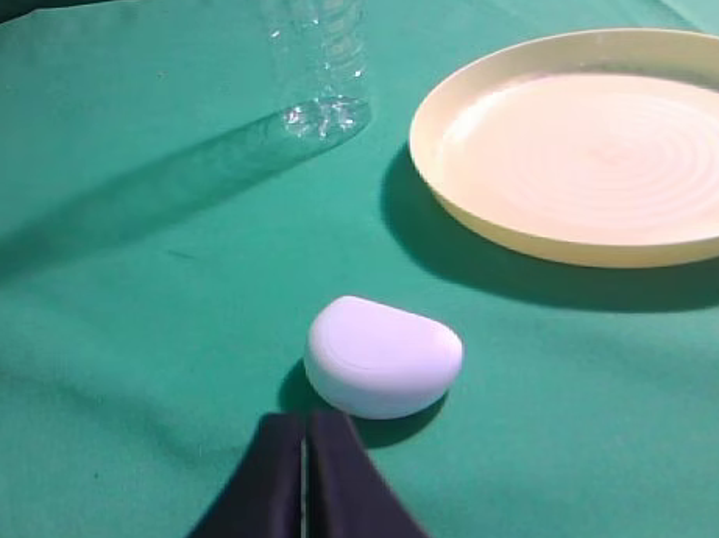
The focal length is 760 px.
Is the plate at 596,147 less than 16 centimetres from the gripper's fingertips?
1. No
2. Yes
1.
